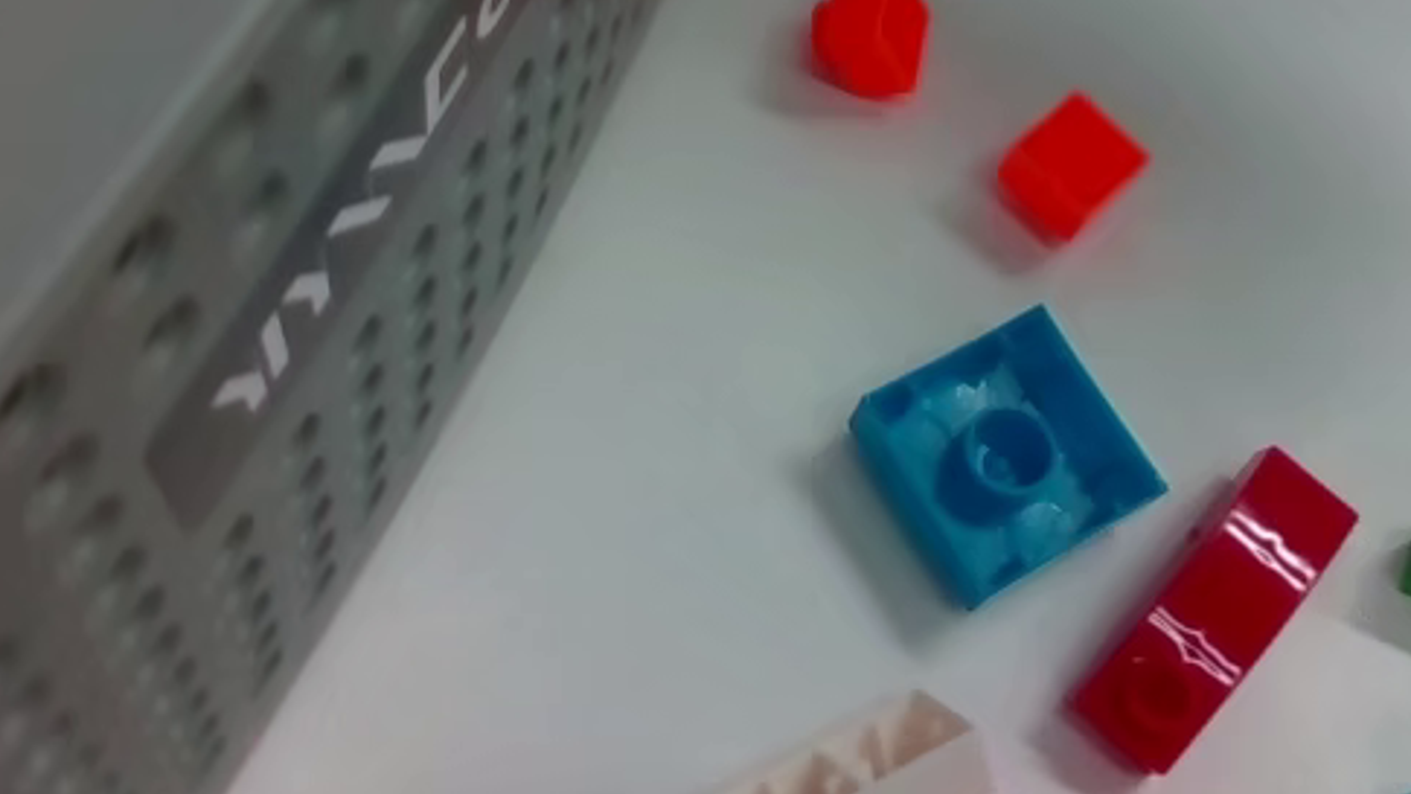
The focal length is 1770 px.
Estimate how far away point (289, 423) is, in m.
0.15
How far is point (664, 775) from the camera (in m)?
0.23
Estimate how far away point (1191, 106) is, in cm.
28.7
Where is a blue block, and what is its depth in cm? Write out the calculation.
Pixel: (1002, 460)
Endpoints: (897, 516), (1101, 393)
Span in the image = √((1101 - 897)² + (516 - 393)²) = 238 px
True span ≈ 3.4 cm
Depth = focal length × true span / span in the image = 1770 × 3.4 / 238 = 25.3 cm
